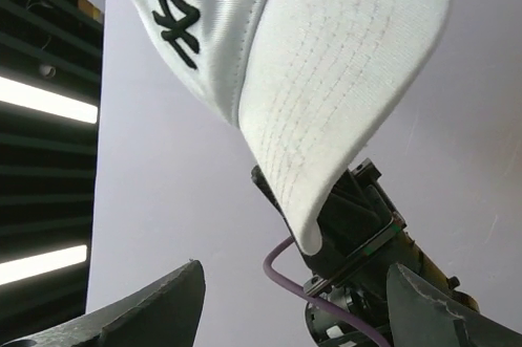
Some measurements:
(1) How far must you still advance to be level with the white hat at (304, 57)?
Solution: About 64 mm.
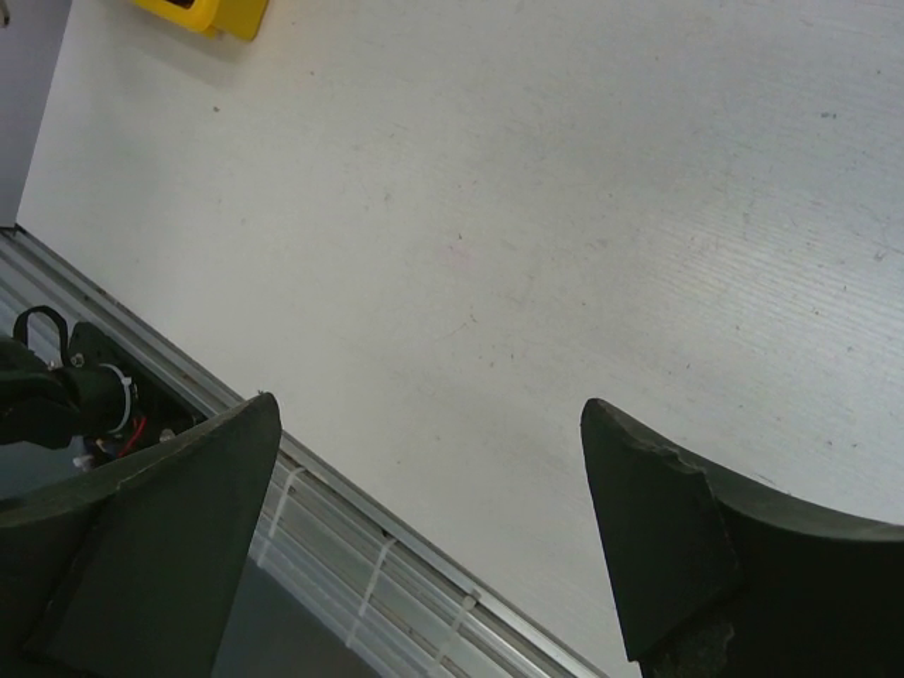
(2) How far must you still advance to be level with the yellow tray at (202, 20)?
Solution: About 360 mm.
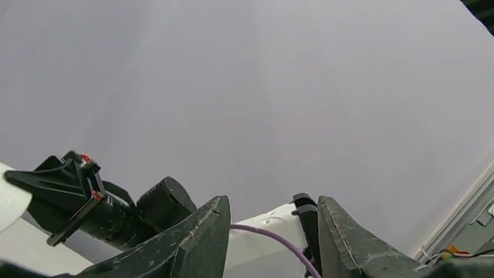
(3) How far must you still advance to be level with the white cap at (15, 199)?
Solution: About 110 mm.
